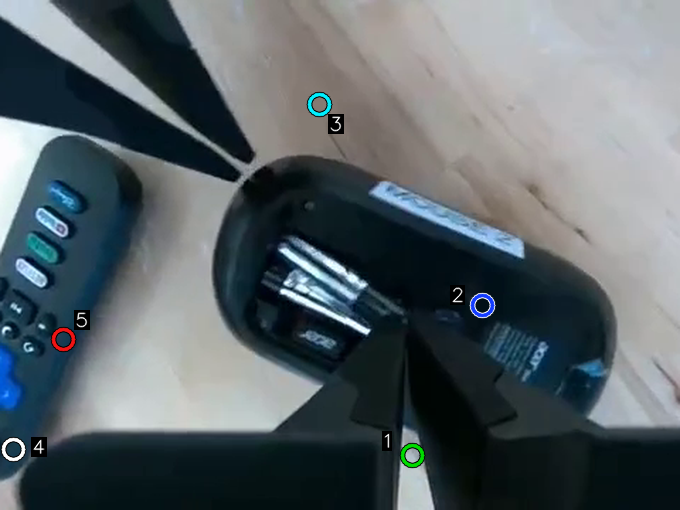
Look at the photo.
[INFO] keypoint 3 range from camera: 14.9 centimeters
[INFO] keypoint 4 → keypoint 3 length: 17.2 centimeters
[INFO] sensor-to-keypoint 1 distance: 14.7 centimeters
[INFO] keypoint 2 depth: 10.8 centimeters
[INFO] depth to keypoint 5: 16.8 centimeters
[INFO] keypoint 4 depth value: 17.9 centimeters
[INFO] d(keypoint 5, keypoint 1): 12.9 centimeters
